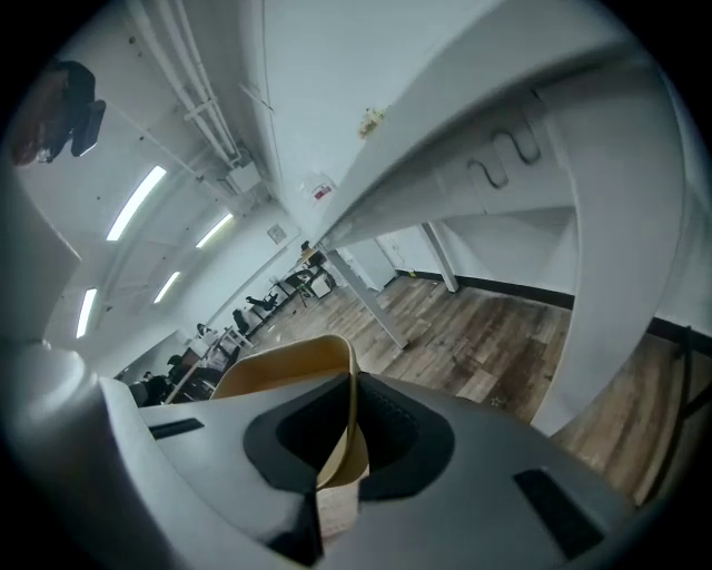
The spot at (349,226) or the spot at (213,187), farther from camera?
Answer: The spot at (213,187)
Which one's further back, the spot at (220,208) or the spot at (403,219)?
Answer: The spot at (220,208)
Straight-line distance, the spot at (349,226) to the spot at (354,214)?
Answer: 0.055 m
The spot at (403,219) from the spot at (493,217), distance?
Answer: 0.682 m
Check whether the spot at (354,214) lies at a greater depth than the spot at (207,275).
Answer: No
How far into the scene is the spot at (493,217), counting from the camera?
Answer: 0.537 m
